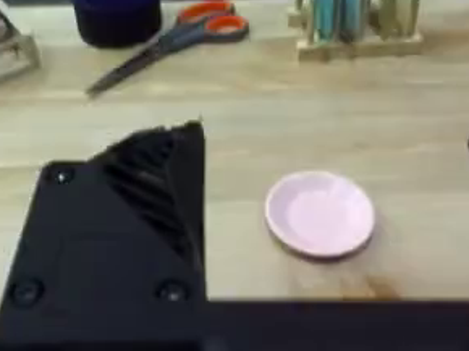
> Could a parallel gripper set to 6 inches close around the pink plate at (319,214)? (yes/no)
Yes.
